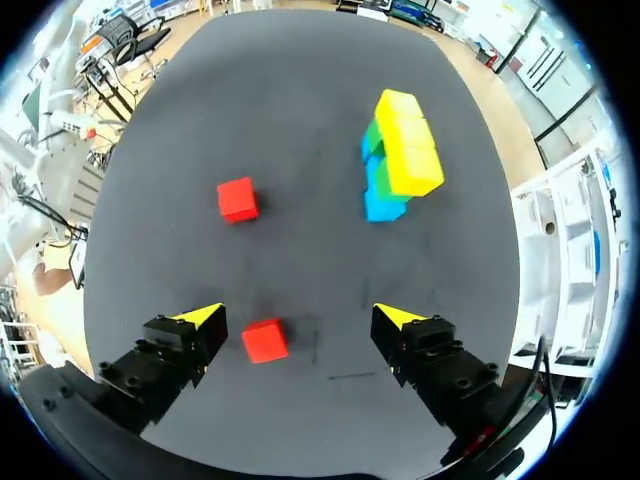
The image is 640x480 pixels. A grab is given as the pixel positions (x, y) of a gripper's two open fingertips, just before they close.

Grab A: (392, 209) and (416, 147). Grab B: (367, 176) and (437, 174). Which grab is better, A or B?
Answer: B

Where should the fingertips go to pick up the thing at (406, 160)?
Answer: [[363, 176], [443, 185]]

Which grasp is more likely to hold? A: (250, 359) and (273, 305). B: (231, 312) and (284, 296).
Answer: A

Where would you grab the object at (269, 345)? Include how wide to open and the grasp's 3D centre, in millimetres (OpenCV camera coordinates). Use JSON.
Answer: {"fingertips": [[242, 343], [296, 328]], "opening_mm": 53, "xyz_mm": [-35, 93, 172]}

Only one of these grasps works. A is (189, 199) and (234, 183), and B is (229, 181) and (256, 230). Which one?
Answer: B

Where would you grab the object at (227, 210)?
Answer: [[217, 211], [268, 197]]

